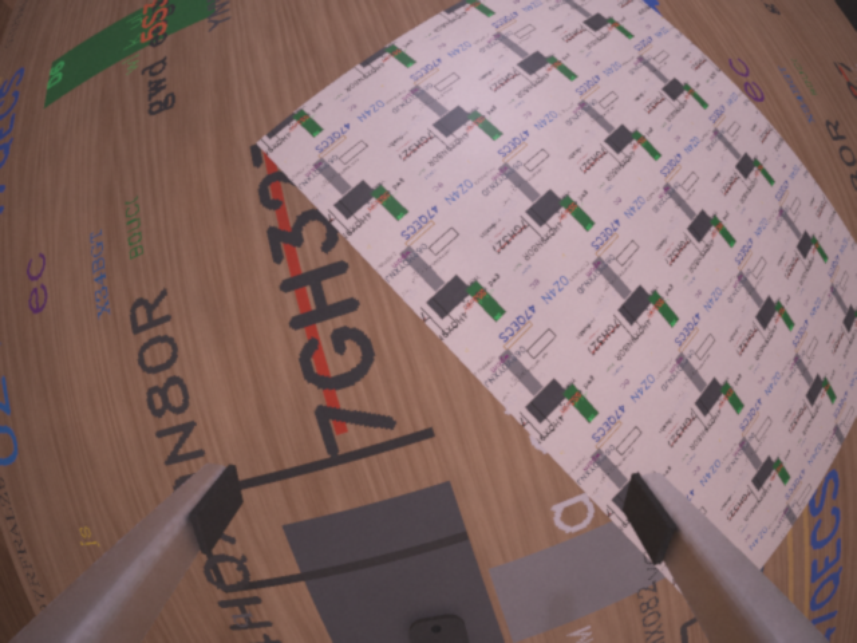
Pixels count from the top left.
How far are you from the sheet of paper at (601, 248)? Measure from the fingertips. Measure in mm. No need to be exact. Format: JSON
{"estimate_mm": 113}
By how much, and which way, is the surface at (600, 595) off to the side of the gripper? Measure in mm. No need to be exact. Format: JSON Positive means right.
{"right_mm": 67}
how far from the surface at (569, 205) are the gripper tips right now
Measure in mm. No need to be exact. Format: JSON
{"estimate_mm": 119}
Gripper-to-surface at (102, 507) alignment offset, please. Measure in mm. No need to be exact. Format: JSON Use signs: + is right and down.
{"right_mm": -144, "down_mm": 46}
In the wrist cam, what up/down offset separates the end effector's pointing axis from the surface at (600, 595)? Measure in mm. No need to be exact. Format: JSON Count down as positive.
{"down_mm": 73}
